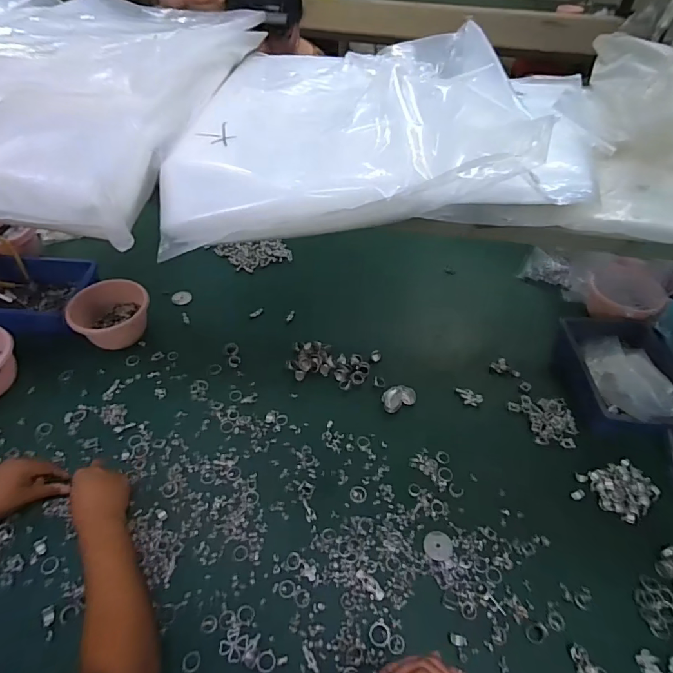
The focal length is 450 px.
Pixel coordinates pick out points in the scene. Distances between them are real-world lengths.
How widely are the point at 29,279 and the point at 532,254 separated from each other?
1.146 m

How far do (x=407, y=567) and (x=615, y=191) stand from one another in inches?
21.45

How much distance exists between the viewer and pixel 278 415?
2.666 feet

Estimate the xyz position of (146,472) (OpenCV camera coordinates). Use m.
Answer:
(-0.310, 0.221, 0.730)

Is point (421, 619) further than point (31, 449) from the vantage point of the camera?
No

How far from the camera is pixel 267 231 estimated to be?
44.2 cm

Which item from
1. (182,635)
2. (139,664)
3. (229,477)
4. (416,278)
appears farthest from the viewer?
(416,278)

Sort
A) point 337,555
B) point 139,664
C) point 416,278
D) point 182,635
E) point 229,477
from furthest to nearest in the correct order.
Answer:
point 416,278 → point 229,477 → point 337,555 → point 182,635 → point 139,664

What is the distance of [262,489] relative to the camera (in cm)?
71.8

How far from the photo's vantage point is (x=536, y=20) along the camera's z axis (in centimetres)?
183.7

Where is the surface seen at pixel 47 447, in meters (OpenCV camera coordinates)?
(-0.487, 0.186, 0.755)

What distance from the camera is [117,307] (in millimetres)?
933

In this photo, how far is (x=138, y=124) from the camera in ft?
1.519

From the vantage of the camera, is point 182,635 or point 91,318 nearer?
point 182,635

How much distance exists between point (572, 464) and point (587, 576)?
0.599 ft

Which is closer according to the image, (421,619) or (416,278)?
(421,619)

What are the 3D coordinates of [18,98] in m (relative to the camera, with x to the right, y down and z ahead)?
(-0.317, -0.237, 0.447)

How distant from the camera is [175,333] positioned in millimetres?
937

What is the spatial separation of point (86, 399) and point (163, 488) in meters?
0.245

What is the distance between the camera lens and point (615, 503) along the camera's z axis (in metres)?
0.714

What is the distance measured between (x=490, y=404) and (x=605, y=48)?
575 mm

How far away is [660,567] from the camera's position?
2.143 feet

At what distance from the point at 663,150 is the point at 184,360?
80.6 cm
